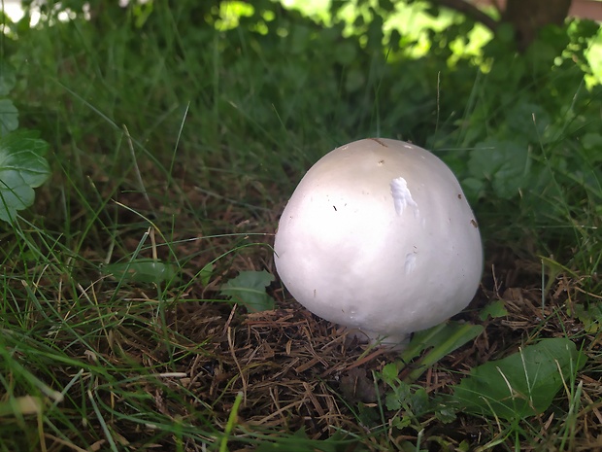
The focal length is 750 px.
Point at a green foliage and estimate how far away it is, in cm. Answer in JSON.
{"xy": [519, 381], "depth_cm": 31.7}
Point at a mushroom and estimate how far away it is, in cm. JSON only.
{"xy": [379, 241], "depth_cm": 30.0}
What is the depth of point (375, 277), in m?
0.300
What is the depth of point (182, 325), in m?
0.348
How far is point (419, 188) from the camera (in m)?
0.310
